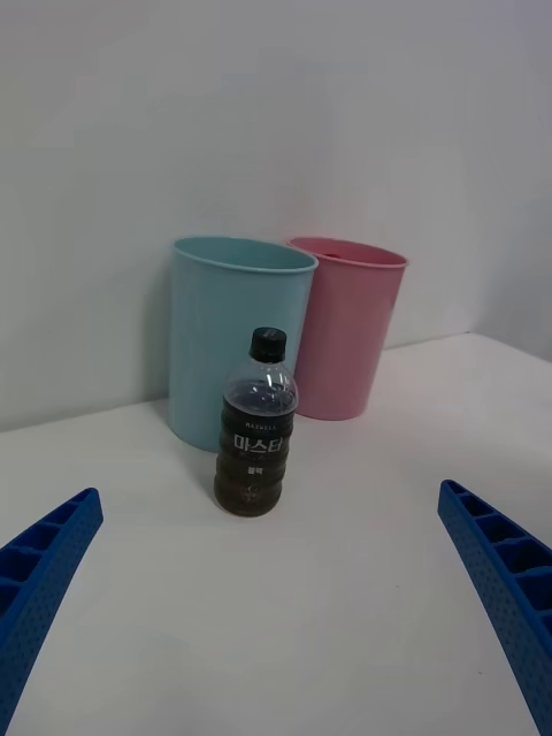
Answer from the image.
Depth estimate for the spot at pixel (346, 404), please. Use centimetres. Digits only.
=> 62.8
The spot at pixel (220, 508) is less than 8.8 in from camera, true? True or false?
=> false
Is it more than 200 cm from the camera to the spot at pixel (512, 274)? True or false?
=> false
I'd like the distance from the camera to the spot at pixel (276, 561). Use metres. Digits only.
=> 0.394
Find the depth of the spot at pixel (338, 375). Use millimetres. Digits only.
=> 600
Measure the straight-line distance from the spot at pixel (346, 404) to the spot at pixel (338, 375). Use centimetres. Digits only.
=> 5.1
